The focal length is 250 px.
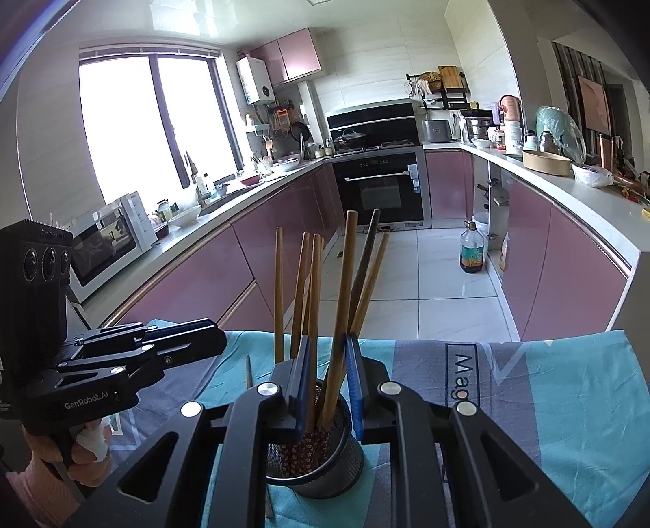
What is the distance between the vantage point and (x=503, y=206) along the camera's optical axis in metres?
1.110

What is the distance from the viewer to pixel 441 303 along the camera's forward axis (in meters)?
1.297

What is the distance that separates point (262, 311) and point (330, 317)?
0.424 metres

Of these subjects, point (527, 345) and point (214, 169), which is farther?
point (214, 169)

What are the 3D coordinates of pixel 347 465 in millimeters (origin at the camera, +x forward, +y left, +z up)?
(143, -15, -132)

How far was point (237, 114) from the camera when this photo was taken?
5.732ft

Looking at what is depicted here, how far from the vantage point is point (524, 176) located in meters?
0.616

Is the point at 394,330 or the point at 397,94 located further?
the point at 397,94

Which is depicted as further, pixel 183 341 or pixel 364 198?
pixel 364 198

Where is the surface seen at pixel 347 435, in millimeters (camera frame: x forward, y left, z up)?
(131, -12, -94)

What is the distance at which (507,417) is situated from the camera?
0.166 m

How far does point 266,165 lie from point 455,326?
187.4 cm

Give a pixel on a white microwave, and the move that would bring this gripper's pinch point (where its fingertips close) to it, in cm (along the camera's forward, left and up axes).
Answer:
[118,235], offset (51.9, 74.7, 19.9)

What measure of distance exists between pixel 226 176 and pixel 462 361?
7.161ft

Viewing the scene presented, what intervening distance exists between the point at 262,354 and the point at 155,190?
1498 millimetres

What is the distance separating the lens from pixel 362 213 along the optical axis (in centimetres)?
220.1

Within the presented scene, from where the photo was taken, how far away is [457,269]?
1.506m

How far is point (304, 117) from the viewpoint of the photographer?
2.229m
